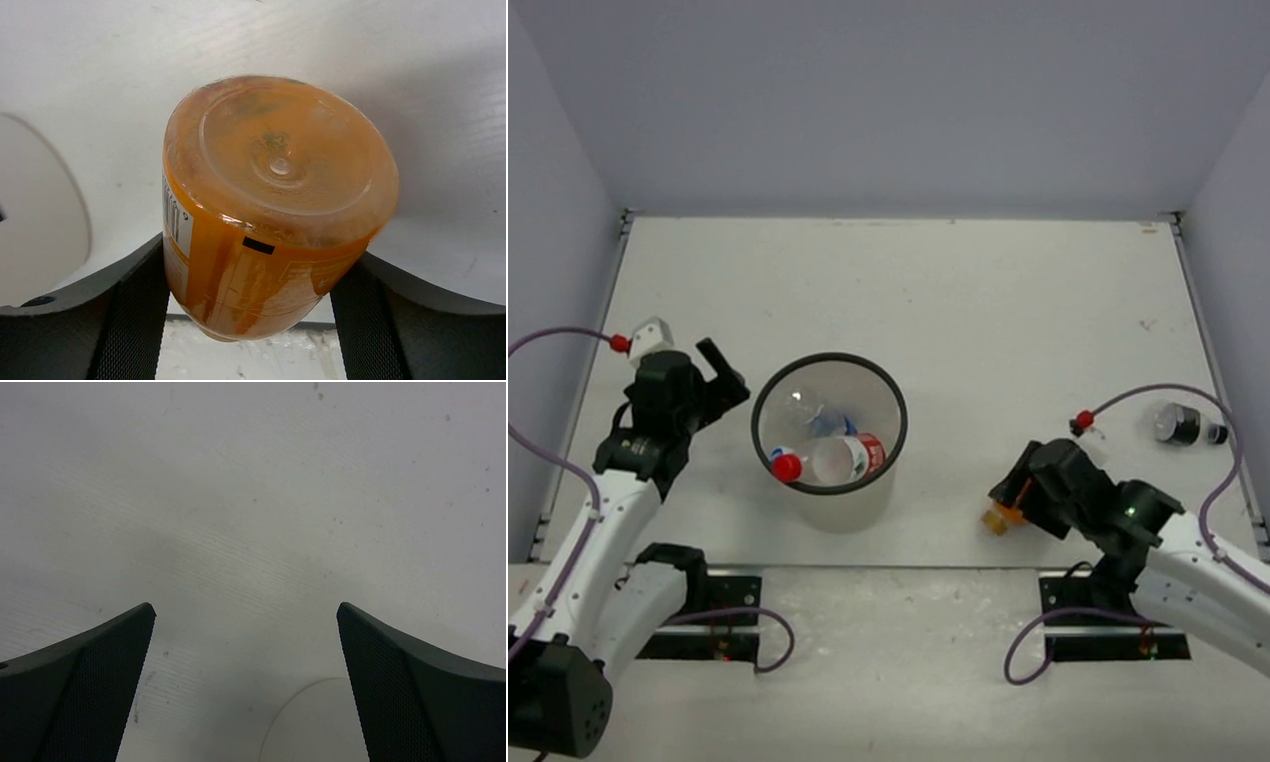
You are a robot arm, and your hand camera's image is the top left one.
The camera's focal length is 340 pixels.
### Which is nearer to us in this shot, the orange bottle near (273, 204) or the surface at (39, 270)?
the orange bottle near (273, 204)

### How far apart, point to point, are the orange bottle near (273, 204) and the surface at (317, 84) (inches)?
approximately 3.4 inches

### The surface at (248, 287) — depth (inches)?
approximately 3.3 inches

### between the surface at (317, 84) and the surface at (264, 145) which is further from camera
the surface at (317, 84)

### hey which is further back, the surface at (109, 105) or the surface at (492, 61)
the surface at (109, 105)

### Range to the surface at (141, 196) (inches)?
approximately 9.0 inches

### The surface at (109, 105) and the surface at (141, 196): distance (inches)?
approximately 2.4 inches

